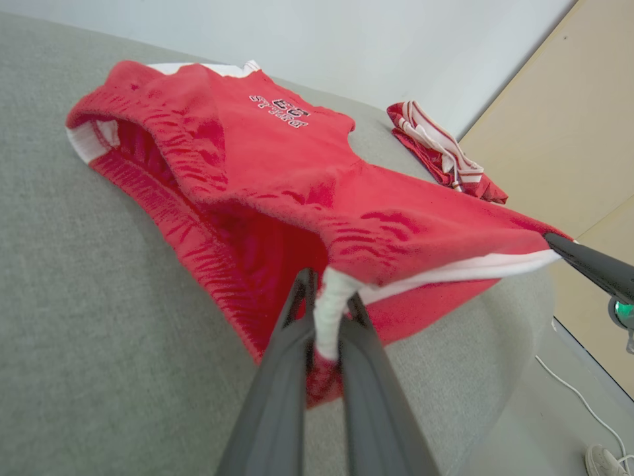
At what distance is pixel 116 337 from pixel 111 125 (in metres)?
0.110

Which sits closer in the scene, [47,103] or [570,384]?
[47,103]

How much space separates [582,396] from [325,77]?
4.148 feet

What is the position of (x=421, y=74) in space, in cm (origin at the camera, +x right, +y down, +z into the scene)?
(29.6, -46.6, 90.7)

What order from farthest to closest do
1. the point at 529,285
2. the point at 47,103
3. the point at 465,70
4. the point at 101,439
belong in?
the point at 465,70, the point at 529,285, the point at 47,103, the point at 101,439

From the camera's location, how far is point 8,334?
10.4 centimetres

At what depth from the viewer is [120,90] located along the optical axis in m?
0.157

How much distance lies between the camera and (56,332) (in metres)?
0.111

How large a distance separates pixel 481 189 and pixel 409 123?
14.0 centimetres

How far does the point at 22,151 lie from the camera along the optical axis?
0.490 ft

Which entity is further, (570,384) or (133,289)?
(570,384)

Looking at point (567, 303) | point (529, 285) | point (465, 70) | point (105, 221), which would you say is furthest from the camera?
point (567, 303)

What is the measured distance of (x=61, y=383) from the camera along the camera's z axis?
10.4 cm

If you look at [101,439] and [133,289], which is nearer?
[101,439]

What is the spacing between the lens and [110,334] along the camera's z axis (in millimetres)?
120

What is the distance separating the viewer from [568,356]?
1176mm

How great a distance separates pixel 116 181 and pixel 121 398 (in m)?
0.103

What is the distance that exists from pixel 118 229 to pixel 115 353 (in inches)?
2.28

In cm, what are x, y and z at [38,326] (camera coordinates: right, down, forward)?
(-9.7, 3.1, 11.0)

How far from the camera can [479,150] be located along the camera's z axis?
1281 millimetres

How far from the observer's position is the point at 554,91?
1.075m

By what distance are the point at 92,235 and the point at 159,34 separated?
49.0 centimetres

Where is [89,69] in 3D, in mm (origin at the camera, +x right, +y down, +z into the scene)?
(-166, -123, 224)
